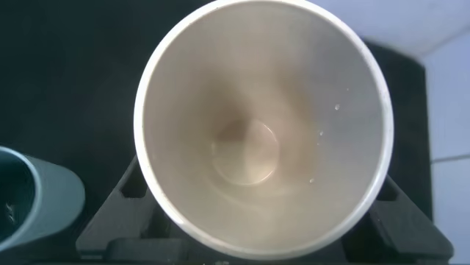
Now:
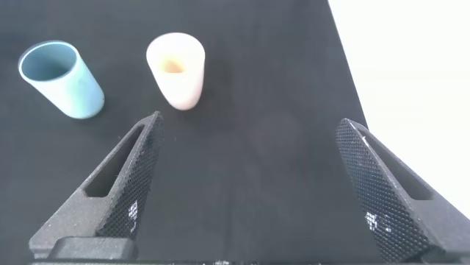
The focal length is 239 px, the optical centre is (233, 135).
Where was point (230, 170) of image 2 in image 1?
out of view
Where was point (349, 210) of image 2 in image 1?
out of view
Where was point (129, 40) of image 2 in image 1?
hidden
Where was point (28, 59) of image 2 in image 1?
out of view
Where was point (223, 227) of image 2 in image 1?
out of view
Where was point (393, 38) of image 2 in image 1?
out of view
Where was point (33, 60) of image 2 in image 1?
out of view
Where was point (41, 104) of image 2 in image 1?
out of view
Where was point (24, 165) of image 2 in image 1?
out of view
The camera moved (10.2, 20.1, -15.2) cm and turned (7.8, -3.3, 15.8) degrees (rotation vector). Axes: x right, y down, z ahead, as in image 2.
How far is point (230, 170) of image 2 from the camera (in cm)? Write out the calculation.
Same point in image 1: out of view, so can't triangulate
Depth by eye ≈ 36.2 cm
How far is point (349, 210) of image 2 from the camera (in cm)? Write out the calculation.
Same point in image 1: out of view, so can't triangulate
Depth by eye ≈ 34.5 cm
